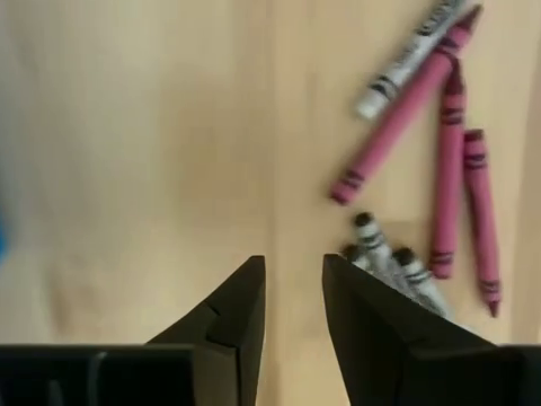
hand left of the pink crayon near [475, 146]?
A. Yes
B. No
A
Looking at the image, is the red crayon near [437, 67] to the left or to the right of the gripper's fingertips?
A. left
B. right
B
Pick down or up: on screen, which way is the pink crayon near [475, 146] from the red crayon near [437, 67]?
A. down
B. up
A
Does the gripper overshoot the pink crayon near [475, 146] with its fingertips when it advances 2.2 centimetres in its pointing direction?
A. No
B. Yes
A
